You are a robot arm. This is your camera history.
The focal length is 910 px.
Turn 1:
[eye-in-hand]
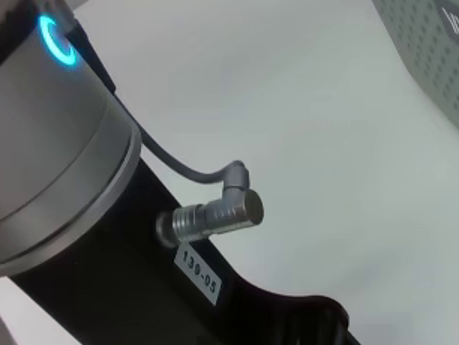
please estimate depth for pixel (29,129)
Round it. 8 inches.
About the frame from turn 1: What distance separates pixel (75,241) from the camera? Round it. 9 inches.
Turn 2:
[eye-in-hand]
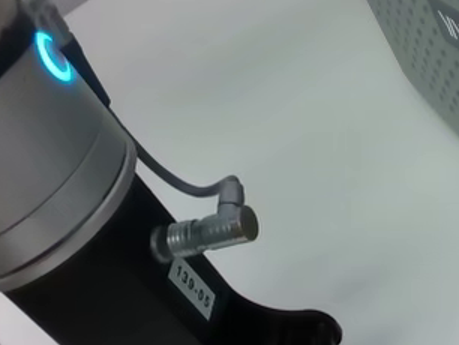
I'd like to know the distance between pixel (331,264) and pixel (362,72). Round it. 5 inches.
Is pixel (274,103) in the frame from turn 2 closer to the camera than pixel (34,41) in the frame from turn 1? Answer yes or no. No.
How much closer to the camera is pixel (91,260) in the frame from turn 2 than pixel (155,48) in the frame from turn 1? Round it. 15 inches.
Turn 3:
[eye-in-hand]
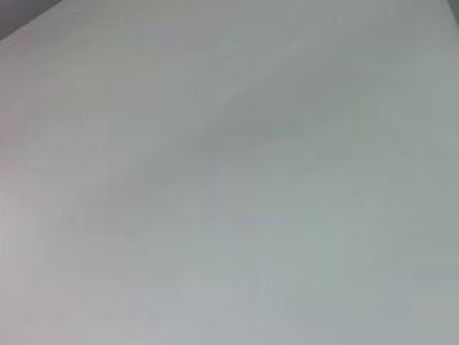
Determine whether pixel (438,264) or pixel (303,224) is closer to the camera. Pixel (438,264).
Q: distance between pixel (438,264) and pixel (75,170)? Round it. 10 inches.
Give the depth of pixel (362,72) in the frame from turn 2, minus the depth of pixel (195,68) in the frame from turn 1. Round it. -3 inches.
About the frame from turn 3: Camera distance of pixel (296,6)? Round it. 22 inches.
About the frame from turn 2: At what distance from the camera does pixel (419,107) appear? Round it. 17 inches.
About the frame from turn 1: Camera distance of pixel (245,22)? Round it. 23 inches.
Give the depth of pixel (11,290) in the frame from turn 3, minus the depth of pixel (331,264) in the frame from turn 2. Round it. 4 inches.
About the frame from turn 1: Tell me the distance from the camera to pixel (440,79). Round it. 15 inches.
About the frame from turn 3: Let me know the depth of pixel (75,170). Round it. 21 inches.
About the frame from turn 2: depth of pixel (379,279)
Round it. 15 inches.
